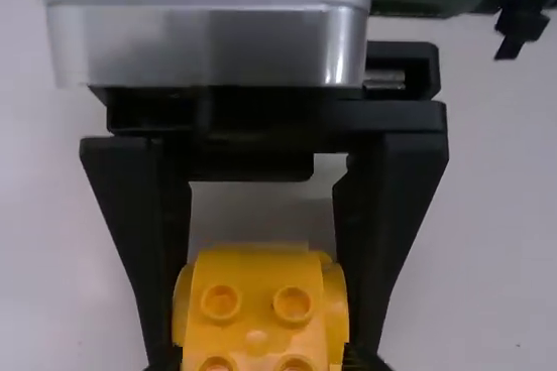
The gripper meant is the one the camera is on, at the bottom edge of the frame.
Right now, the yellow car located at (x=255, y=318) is 14 millimeters from the gripper tips.
